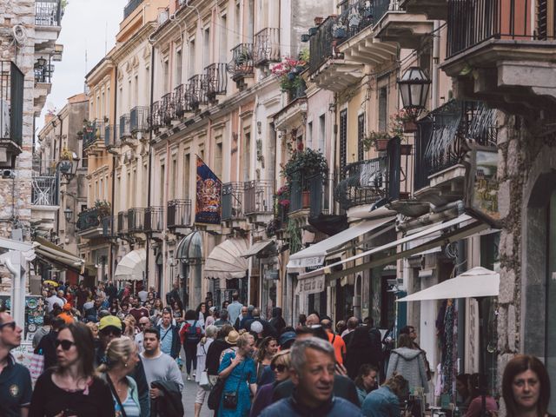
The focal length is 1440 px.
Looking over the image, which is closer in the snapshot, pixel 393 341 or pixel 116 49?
pixel 393 341

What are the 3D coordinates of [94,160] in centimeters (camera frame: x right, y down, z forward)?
(-897, -235, 7025)

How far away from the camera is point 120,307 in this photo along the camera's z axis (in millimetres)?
39188

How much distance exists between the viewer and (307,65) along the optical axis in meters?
35.7

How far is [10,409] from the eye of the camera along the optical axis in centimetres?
944

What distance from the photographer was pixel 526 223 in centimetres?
1298

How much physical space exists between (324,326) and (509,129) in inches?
286

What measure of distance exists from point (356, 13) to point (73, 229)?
51315 mm

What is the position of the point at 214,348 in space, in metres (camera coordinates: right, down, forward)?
(-0.77, 1.69, 17.34)

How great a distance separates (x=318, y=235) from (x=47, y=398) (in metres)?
25.7

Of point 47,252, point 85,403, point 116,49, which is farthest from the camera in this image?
point 116,49

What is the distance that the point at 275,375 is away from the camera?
37.3ft

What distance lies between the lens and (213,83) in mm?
45375

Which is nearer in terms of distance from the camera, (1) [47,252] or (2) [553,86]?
(2) [553,86]

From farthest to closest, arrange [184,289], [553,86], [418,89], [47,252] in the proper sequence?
[184,289]
[47,252]
[418,89]
[553,86]

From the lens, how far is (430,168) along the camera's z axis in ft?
71.5

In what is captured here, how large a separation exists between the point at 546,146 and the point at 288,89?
83.8ft

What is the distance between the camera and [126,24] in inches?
2477

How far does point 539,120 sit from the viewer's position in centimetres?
1273

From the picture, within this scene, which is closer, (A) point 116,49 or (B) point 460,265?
(B) point 460,265

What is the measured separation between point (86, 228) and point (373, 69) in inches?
1615

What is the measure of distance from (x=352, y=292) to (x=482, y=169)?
16.4 m

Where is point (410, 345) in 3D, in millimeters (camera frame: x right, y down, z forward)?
(1728, 1784, 18766)
